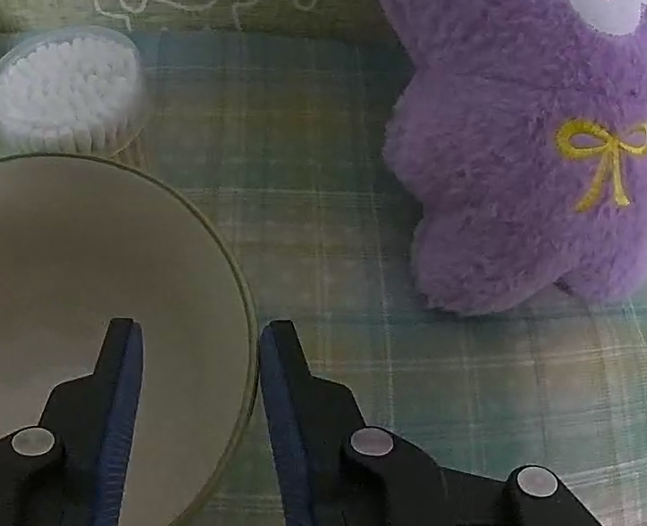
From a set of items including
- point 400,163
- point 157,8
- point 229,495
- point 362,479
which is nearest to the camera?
point 362,479

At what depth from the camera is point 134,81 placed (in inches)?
6.61

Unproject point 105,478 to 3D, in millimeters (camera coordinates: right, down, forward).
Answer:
(-31, 33, 74)

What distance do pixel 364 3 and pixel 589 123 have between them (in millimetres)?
155

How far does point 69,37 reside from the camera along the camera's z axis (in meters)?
0.173

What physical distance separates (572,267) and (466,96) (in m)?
0.079

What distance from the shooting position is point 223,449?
0.114 m

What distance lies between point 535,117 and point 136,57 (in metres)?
0.137

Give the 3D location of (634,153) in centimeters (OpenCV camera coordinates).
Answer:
(11.5, -3.5, 17.4)

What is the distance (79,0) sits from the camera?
25.2 centimetres

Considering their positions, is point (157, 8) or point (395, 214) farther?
point (157, 8)

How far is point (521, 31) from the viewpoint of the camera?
15.9cm

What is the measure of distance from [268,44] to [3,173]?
0.563ft

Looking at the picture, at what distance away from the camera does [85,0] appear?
253mm

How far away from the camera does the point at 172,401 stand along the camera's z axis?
5.18 inches

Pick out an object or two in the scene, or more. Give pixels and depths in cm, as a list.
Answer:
- purple plush toy [534, 34]: 15.8 cm
- single cream bowl [24, 284]: 15.4 cm
- plaid-covered table [471, 435]: 19.3 cm

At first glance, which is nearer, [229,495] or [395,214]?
[229,495]

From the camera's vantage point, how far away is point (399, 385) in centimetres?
20.0
